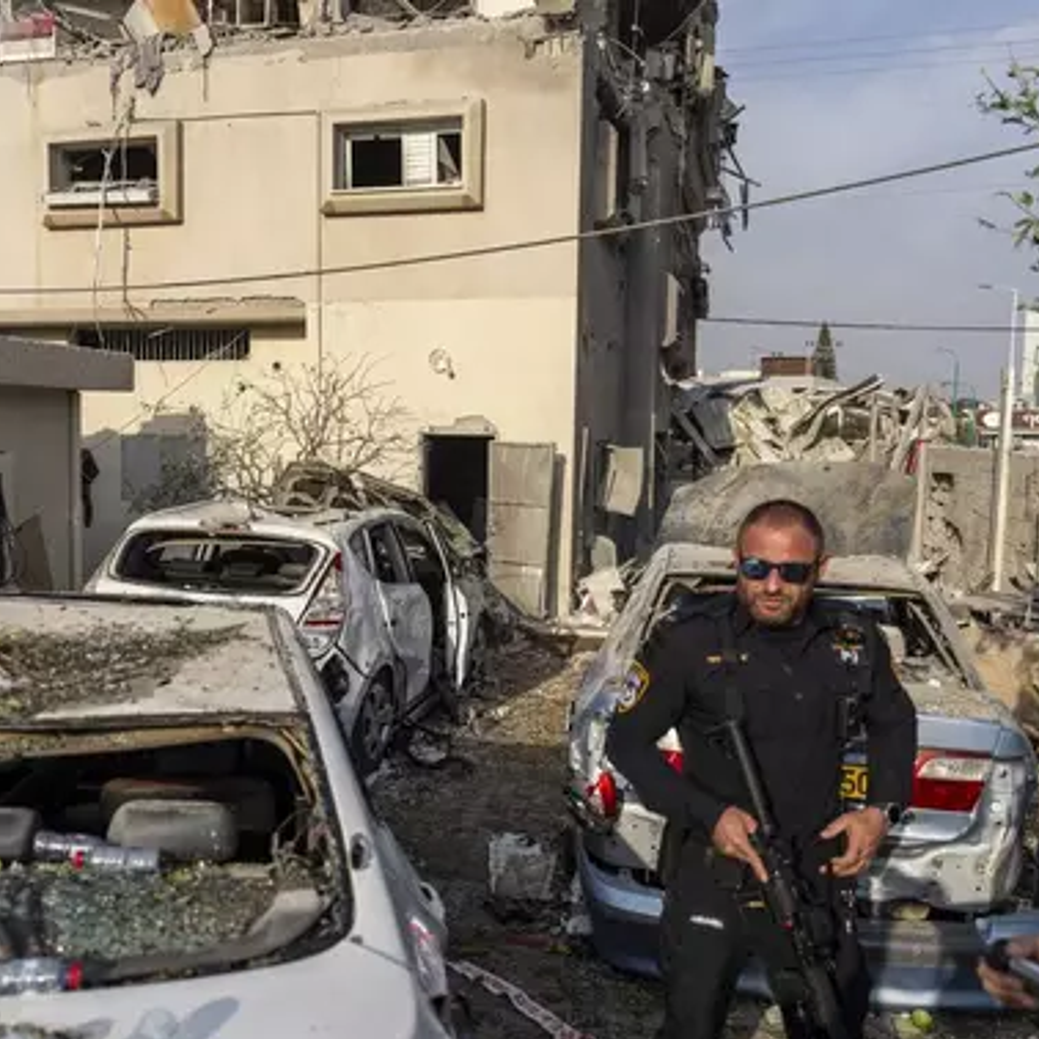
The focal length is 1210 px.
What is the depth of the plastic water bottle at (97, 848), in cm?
275.9
